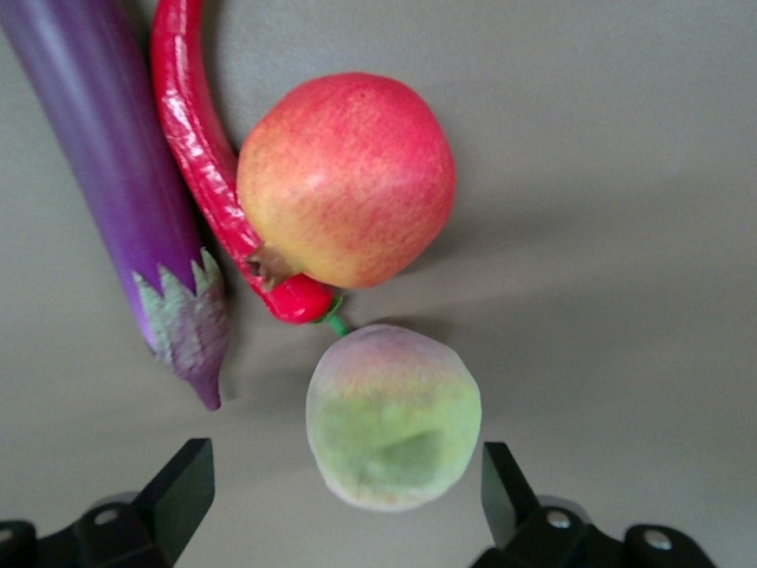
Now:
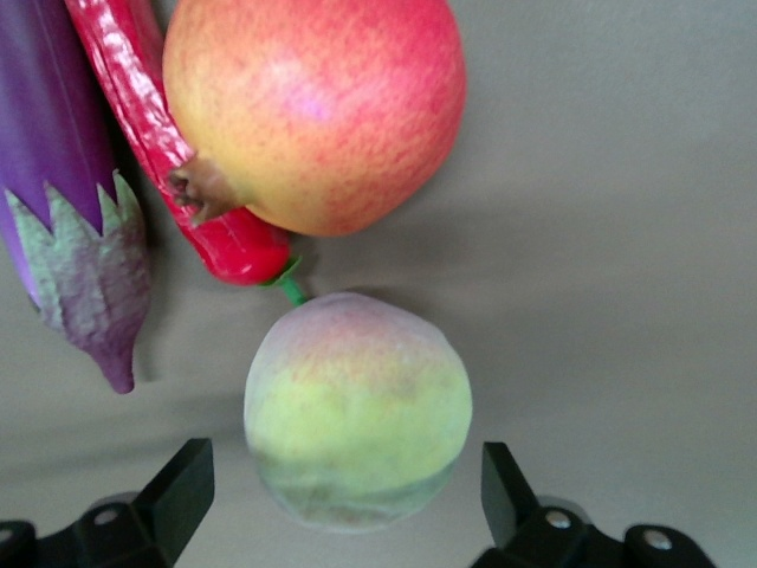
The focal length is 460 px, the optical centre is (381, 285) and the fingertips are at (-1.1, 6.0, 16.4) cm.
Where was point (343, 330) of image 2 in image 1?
[376, 358]
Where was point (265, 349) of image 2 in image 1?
[319, 374]
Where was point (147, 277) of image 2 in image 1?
[227, 321]
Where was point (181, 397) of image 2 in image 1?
[256, 410]
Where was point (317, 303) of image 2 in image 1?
[356, 336]
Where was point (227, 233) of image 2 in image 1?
[285, 288]
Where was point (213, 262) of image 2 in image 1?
[276, 309]
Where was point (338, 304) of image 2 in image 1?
[372, 337]
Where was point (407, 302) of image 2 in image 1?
[428, 327]
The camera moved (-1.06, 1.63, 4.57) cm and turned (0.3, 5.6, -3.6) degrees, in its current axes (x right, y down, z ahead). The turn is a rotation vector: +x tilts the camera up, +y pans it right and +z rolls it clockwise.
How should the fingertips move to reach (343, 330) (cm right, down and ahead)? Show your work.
In image 1: (376, 358)
Lens distortion: small
Corrected for the turn = (376, 358) rotated by (-0.3, -5.6, 3.6) degrees = (326, 359)
Shift in y = 359 - 330 = 29 px
Pixels from centre = 359 - 285 = 74 px
Depth = (focal length * move down - pixels from centre * move ahead) / shift = (460 * 1.63 - 74 * 4.57) / 29 = (749.8 - 338.18) / 29 = 411.62 / 29 = 14.2 cm
Right of the camera = (x - centre x) * depth / focal length = (343 - 381) * 14.2 / 460 = -1.2 cm
Down from the camera = (y - centre y) * depth / focal length = (330 - 285) * 14.2 / 460 = 1.4 cm
Offset = (right, down, depth) - fingertips = (-1.2, 1.4, 14.2) - (-1.1, 6.0, 16.4) = (-0.1, -4.6, -2.2) cm
Would closing now pinch that exact spot? no
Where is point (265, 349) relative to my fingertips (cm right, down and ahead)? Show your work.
In image 1: (319, 374)
Lens distortion: small
Corrected for the turn = (319, 374) rotated by (-0.3, -5.6, 3.6) degrees = (267, 373)
Shift in y = 373 - 349 = 24 px
Pixels from centre = 373 - 285 = 88 px
Depth = (focal length * move down - pixels from centre * move ahead) / shift = (460 * 1.63 - 88 * 4.57) / 24 = (749.8 - 402.16) / 24 = 347.64 / 24 = 14.5 cm
Right of the camera = (x - centre x) * depth / focal length = (265 - 381) * 14.5 / 460 = -3.7 cm
Down from the camera = (y - centre y) * depth / focal length = (349 - 285) * 14.5 / 460 = 2.0 cm
Offset = (right, down, depth) - fingertips = (-3.7, 2.0, 14.5) - (-1.1, 6.0, 16.4) = (-2.6, -4.0, -1.9) cm
Would closing now pinch that exact spot? no
